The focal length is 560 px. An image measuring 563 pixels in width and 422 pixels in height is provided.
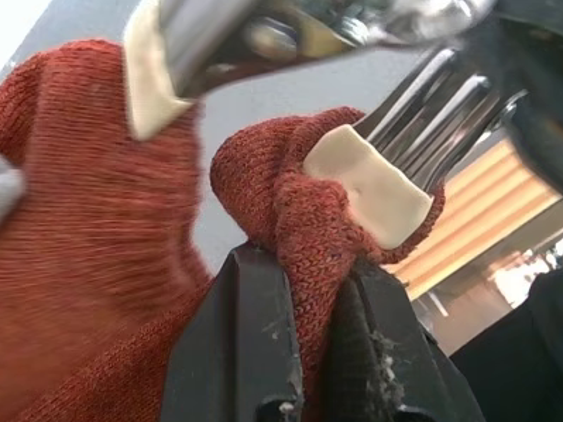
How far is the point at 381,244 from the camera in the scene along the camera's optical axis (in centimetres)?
9.1

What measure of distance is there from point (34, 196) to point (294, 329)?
0.052 metres

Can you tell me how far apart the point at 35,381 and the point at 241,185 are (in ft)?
0.164

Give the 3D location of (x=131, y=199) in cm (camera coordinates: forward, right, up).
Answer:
(9.0, -2.5, 0.2)

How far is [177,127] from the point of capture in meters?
0.096

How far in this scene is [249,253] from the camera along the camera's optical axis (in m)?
0.081

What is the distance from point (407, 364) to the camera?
0.068 metres

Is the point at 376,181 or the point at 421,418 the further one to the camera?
the point at 376,181

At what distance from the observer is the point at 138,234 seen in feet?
0.300

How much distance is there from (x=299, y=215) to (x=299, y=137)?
1.8 cm

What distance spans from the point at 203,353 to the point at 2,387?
0.160 feet

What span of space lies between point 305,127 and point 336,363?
0.041 m

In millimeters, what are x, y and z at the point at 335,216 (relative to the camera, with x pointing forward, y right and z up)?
(83, 8, -1)

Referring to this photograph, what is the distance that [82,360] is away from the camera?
0.309ft

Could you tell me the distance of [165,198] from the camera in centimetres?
9.2

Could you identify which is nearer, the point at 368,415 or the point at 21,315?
the point at 368,415

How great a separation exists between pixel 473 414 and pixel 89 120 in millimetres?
72

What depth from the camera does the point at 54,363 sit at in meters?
0.094

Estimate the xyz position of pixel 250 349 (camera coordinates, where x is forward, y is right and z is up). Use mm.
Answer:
(66, -4, -17)

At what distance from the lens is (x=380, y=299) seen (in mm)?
76
